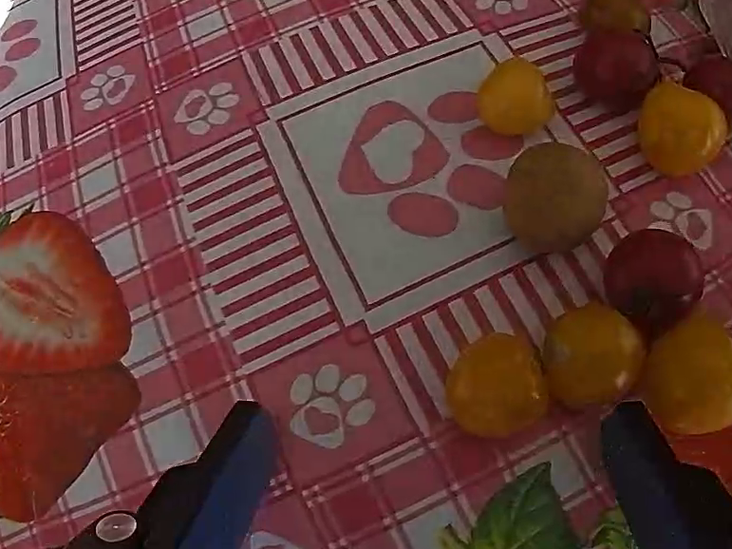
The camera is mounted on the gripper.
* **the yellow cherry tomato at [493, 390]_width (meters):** 0.020
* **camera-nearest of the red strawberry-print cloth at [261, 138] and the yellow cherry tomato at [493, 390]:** yellow cherry tomato
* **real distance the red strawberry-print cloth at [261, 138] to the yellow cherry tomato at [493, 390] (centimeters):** 9.2
